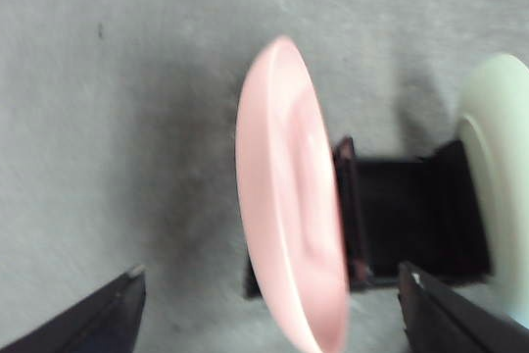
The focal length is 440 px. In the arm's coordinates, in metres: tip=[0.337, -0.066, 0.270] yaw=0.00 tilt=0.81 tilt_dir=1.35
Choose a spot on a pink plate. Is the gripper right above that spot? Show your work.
Pink plate: at (307, 192)
Where the gripper would land: (206, 338)
Error right in the image ≈ 0.069 m
Error up in the image ≈ 0.106 m
Image right, in the arm's axes = (cos(yaw), sin(yaw)) = (cos(0.00), sin(0.00)) = (1.000, 0.000)
Image up, in the arm's axes = (-sin(yaw), cos(yaw)) = (0.000, 1.000)
Move = error right × image right + error up × image up = 0.069 × (1.000, 0.000) + 0.106 × (0.000, 1.000) = (0.069, 0.106) m
New position = tip + move = (0.337, -0.066) + (0.069, 0.106) = (0.406, 0.040) m
Distance to move = √(0.069² + 0.106²) = 0.126 m
Lined up (within 0.02 m)? 0.126 ≥ 0.02, so no
